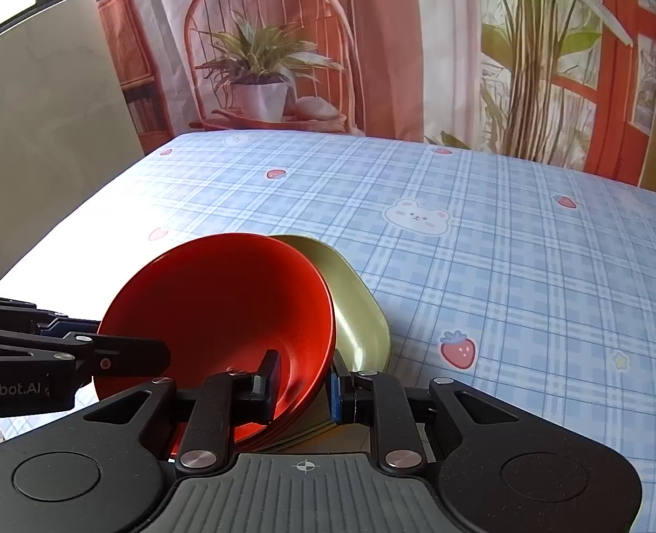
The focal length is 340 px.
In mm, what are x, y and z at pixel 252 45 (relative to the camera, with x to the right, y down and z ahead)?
(-141, -439, 587)

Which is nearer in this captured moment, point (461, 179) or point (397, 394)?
point (397, 394)

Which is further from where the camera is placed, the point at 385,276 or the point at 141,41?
the point at 141,41

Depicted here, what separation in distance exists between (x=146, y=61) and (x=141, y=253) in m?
0.708

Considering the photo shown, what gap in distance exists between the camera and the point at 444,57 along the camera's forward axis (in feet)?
1.519

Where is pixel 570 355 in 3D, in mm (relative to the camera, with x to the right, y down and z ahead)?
(178, 62, 205)

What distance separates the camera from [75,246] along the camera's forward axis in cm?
37.5

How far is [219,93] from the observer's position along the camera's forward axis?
0.712 meters

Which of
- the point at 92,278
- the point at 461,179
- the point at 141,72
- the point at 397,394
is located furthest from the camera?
the point at 141,72

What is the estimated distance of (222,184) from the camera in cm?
43.7

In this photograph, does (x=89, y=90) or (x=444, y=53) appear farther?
(x=89, y=90)

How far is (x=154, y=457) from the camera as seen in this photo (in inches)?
2.03

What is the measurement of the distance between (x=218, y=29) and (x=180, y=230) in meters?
0.510

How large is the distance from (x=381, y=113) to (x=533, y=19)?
0.329 meters

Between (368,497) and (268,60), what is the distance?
0.715 meters

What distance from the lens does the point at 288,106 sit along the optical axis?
0.656 meters

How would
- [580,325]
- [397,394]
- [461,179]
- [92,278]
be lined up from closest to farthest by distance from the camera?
[397,394] → [580,325] → [92,278] → [461,179]

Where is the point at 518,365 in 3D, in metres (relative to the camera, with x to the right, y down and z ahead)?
(0.131, 0.066, 0.208)

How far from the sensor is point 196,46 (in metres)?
0.639

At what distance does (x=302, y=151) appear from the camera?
1.610ft

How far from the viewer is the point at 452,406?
0.075 meters

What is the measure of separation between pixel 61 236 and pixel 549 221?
24.56 inches

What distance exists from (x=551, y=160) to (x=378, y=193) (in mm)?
345
